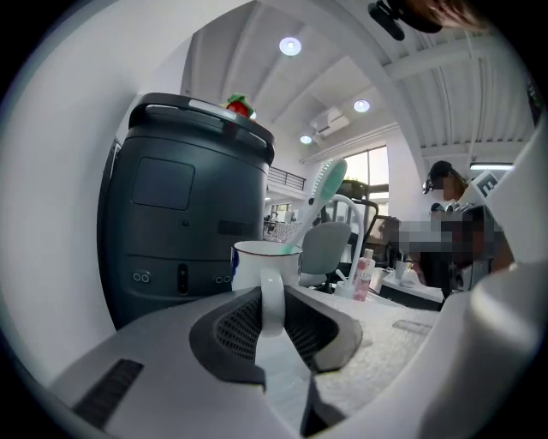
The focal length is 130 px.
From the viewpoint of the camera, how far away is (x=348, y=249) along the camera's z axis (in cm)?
94.4

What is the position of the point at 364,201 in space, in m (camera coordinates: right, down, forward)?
(0.722, -0.148, 0.898)

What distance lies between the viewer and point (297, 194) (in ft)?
22.301

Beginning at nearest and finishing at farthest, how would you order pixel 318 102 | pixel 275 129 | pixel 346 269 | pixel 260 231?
pixel 260 231, pixel 346 269, pixel 318 102, pixel 275 129

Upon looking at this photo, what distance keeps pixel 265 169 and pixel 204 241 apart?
1.052ft

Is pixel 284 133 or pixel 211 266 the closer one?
pixel 211 266

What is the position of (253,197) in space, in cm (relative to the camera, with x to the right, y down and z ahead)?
(-6.7, -7.3, 41.6)

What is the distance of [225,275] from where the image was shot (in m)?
0.364

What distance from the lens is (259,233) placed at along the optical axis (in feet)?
1.470

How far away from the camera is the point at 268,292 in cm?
9.4

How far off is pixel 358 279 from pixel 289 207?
253.74 inches

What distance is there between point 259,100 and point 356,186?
18.142 ft

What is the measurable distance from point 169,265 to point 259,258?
12.64 inches

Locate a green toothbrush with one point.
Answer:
(320, 193)

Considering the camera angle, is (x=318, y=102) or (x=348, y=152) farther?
(x=348, y=152)

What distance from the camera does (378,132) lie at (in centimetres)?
339.0

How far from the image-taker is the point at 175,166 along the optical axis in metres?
0.274

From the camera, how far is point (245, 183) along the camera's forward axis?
0.392 m
